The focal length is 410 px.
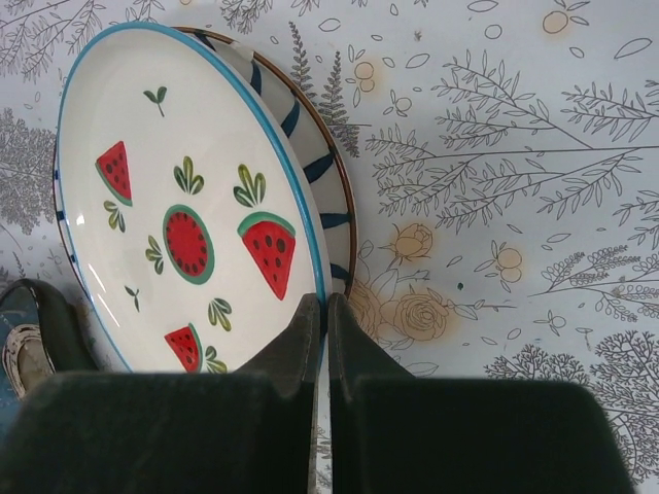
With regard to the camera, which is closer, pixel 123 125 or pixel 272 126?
pixel 272 126

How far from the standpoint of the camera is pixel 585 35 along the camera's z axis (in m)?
0.153

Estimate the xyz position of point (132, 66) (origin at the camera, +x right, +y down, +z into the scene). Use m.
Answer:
(-0.090, -0.085, 0.183)

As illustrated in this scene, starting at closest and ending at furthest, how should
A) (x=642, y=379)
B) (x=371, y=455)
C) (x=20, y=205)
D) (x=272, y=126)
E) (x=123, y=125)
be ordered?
(x=371, y=455) < (x=272, y=126) < (x=642, y=379) < (x=123, y=125) < (x=20, y=205)

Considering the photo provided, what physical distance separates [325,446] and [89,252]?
220 millimetres

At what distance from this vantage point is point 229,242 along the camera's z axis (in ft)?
0.618

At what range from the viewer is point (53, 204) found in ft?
0.940

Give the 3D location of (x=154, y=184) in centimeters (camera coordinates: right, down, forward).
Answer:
(-9.1, -3.5, 21.1)

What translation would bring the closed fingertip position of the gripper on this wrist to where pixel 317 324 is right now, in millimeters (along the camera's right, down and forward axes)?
(-2, 1, -38)

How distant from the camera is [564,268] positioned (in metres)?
0.177

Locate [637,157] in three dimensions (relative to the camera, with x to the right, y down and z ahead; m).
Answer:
(0.121, -0.037, 0.157)

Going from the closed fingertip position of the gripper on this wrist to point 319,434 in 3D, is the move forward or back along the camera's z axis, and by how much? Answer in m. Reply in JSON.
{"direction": "back", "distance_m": 0.050}

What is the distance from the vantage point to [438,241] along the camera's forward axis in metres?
0.194

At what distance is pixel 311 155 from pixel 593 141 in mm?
119

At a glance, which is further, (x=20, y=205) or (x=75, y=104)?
(x=20, y=205)

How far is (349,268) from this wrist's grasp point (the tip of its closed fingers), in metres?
0.056

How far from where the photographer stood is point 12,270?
0.324 meters

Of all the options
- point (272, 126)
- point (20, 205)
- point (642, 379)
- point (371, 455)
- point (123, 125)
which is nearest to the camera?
point (371, 455)

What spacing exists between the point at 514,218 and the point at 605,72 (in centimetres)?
6.5

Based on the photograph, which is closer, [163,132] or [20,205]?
[163,132]

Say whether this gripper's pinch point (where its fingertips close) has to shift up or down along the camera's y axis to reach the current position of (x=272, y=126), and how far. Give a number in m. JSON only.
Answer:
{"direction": "up", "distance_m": 0.063}

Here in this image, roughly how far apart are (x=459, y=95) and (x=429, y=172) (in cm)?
3.5

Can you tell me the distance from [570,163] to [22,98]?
33.2cm

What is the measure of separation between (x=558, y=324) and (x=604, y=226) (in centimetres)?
4.8

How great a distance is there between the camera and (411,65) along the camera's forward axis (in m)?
0.178

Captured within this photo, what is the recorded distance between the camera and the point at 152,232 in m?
0.224

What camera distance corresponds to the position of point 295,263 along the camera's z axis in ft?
0.541
